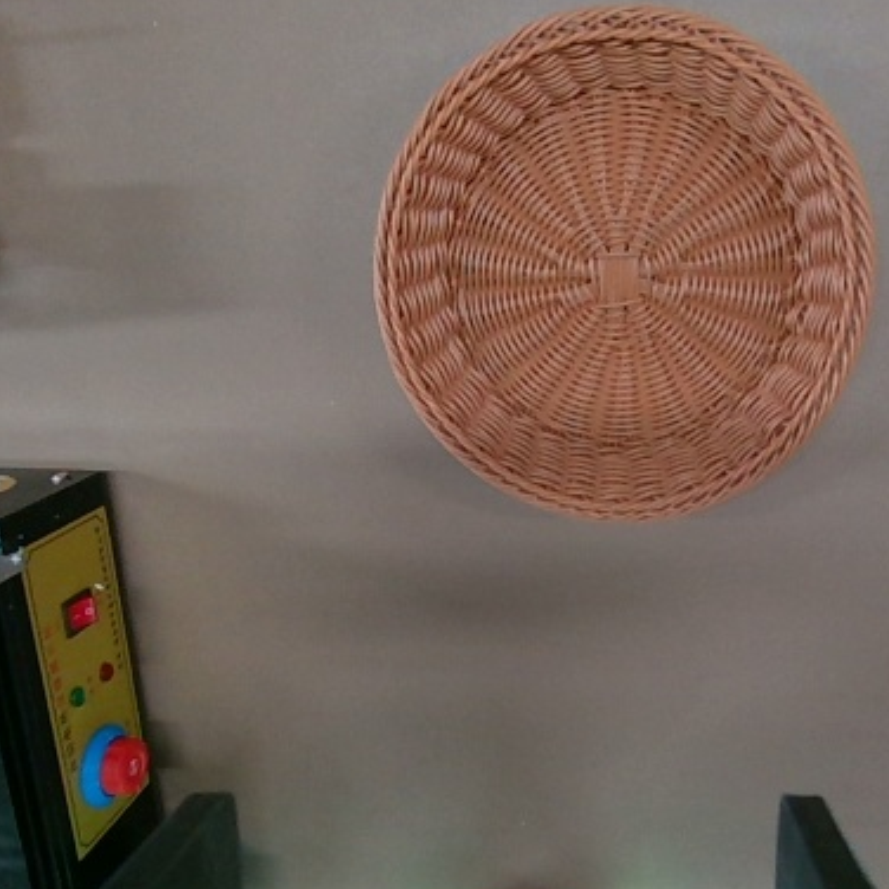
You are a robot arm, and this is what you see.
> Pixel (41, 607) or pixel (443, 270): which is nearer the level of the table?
pixel (443, 270)
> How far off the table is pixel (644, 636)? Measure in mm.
0 millimeters
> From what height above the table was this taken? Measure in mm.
609 millimeters
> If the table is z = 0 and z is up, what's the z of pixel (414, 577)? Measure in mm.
0 millimeters
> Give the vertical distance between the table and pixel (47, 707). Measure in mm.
112 millimeters
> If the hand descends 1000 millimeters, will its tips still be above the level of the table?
no
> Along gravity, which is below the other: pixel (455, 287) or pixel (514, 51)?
pixel (455, 287)
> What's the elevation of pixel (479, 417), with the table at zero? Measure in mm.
34 millimeters
